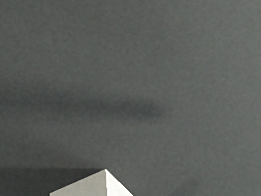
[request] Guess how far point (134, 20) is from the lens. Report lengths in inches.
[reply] The camera is 4.4 inches from point (134, 20).
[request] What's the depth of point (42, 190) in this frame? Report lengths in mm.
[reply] Its depth is about 158 millimeters.
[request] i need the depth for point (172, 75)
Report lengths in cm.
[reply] I'd estimate 12.5 centimeters.
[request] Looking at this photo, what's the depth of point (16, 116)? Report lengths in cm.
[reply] Somewhere near 13.0 centimeters.
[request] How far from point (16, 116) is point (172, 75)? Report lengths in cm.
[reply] Around 5.5 centimeters.
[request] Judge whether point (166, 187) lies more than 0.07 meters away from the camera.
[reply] Yes.
